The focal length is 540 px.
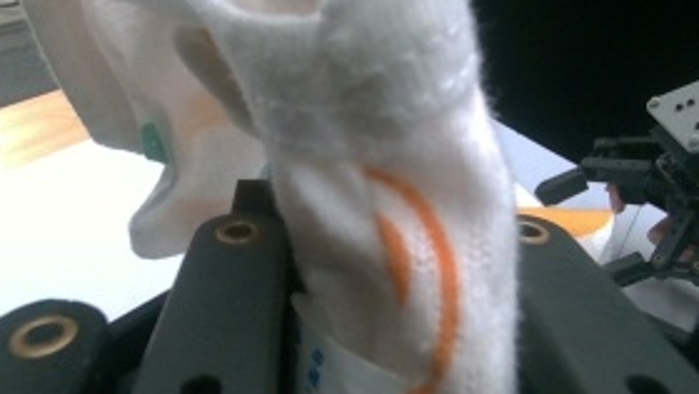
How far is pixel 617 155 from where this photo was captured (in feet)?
1.430

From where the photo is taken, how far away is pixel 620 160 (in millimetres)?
430

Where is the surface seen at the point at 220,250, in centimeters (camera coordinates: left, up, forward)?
(1.9, -0.8, 7.7)

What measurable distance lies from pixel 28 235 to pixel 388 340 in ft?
1.153

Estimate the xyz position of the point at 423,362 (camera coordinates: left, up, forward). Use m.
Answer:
(-0.008, -0.019, 0.061)

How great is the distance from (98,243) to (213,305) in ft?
1.067

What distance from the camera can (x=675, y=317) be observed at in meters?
0.467

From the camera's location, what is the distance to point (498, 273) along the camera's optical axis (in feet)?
0.203

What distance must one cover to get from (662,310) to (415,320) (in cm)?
48.8

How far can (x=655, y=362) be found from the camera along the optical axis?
0.197 feet

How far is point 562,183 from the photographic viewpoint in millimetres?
443

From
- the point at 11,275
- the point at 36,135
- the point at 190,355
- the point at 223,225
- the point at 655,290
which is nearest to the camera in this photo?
the point at 190,355

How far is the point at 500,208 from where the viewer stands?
0.062 metres

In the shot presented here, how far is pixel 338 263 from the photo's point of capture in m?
0.067

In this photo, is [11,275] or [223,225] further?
[11,275]

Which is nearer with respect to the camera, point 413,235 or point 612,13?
point 413,235

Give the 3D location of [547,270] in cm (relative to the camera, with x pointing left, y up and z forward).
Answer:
(-2.7, -1.0, 7.6)

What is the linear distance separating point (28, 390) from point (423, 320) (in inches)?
1.66

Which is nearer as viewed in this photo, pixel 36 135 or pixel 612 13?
pixel 36 135

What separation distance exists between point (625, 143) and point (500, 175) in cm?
42.1

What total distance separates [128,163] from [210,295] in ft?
1.262

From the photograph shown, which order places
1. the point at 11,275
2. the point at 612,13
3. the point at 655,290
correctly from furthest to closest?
1. the point at 612,13
2. the point at 655,290
3. the point at 11,275

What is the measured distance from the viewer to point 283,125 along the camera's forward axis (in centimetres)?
6.4
